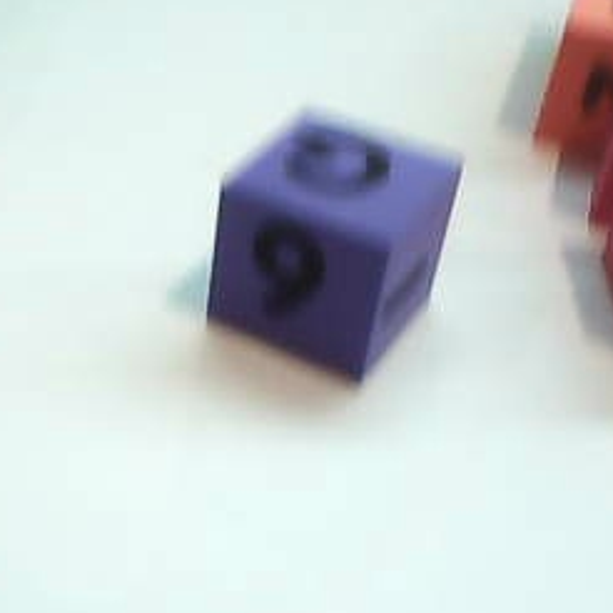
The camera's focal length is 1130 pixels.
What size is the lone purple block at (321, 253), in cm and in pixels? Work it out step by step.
Actual size ≈ 6.8 cm
Edge pixels: (290, 354), (361, 128)
Size in the image = √((361 − 290)² + (354 − 128)²) = 237 px
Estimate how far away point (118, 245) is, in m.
0.358
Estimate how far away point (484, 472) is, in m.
0.285
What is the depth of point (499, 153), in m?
0.417
